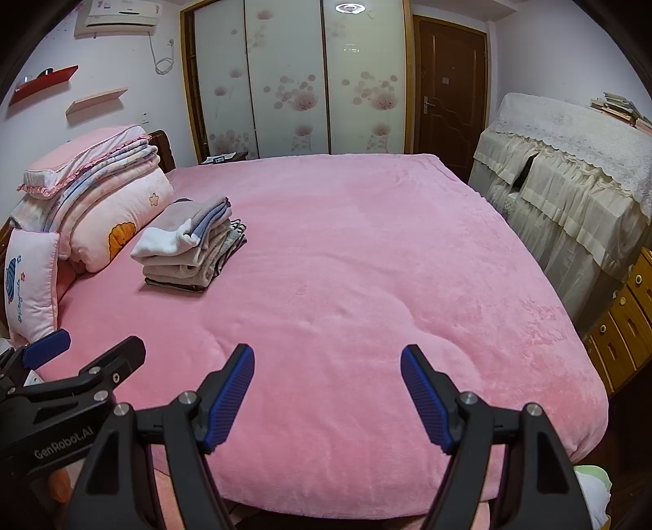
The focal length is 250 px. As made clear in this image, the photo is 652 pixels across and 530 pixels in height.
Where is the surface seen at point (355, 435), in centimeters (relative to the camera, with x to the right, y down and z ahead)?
(4.0, 21.6, 30.1)

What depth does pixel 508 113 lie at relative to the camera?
1167mm

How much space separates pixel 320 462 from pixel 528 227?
1.429 metres

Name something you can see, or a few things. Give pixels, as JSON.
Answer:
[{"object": "cream lace cover", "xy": [571, 162]}]

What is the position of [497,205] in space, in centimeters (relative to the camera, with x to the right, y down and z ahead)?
(109.7, -48.9, 128.4)

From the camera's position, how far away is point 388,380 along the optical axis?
36.2cm

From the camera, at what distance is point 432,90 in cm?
194.9

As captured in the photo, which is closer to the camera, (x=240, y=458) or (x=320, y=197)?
(x=240, y=458)

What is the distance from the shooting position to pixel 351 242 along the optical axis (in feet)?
2.138

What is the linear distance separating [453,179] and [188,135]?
7.723 feet

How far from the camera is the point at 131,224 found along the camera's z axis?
0.777 m

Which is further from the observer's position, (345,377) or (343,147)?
(343,147)

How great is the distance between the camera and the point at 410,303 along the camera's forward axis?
1.572 feet

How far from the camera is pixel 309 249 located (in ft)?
2.107

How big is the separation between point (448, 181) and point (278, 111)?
66.19 inches

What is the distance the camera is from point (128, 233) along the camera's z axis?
30.34 inches

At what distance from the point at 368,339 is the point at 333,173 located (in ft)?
3.232

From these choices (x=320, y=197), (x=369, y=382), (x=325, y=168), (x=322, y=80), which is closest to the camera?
(x=369, y=382)
